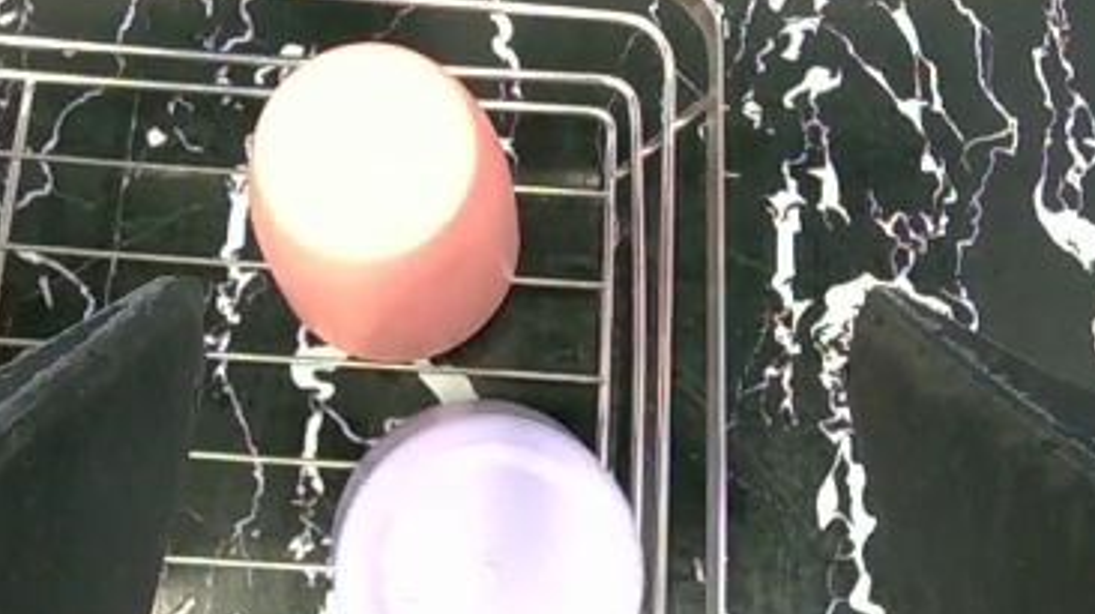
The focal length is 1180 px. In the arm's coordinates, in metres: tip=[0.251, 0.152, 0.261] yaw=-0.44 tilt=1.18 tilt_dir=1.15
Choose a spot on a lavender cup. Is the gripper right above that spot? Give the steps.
Lavender cup: at (489, 570)
Spot straight below the gripper: (546, 402)
Error right in the image ≈ -0.011 m
Error up in the image ≈ -0.033 m
Image right, in the arm's axes = (cos(yaw), sin(yaw)) = (cos(-0.44), sin(-0.44)) = (0.905, -0.426)
Image up, in the arm's axes = (-sin(yaw), cos(yaw)) = (0.426, 0.905)
Move = error right × image right + error up × image up = -0.011 × (0.905, -0.426) + (-0.033) × (0.426, 0.905) = (-0.024, -0.025) m
Target = tip + move = (0.251, 0.152) + (-0.024, -0.025) = (0.227, 0.127) m
Distance to move = √((-0.024)² + (-0.025)²) = 0.035 m
Lined up (within 0.02 m)? 0.035 ≥ 0.02, so no
